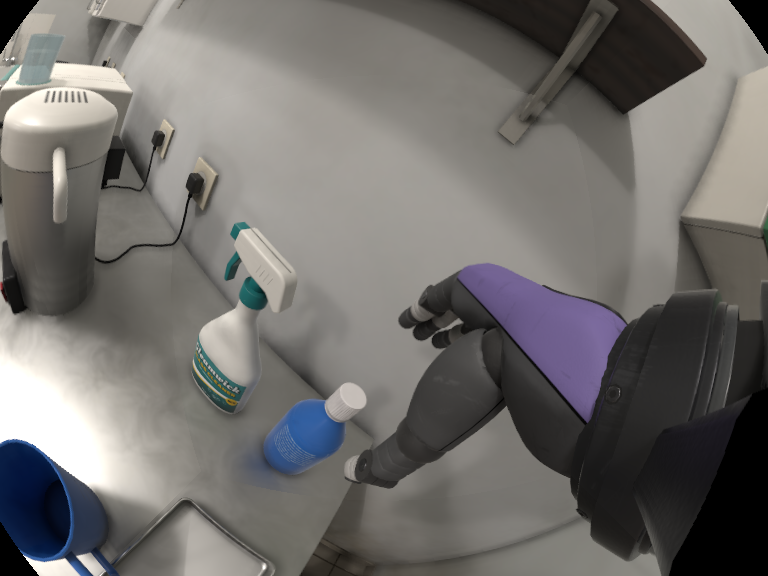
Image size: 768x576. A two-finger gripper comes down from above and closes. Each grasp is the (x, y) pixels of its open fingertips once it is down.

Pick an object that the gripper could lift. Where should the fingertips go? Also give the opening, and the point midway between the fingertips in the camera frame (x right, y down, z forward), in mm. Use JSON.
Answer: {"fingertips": [[315, 387], [350, 437]], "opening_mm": 67, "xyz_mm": [-55, 134, 267]}

